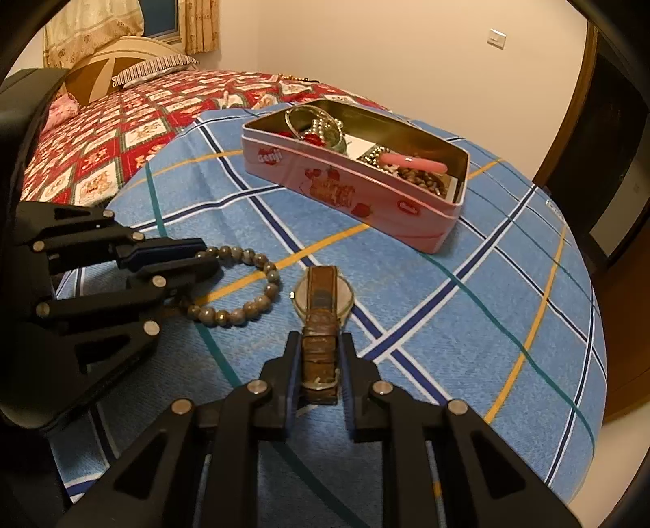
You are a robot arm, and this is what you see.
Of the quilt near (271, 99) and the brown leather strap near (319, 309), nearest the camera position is the brown leather strap.
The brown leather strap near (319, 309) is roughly 1.6 centimetres across.
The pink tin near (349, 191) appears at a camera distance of 17.7 centimetres.
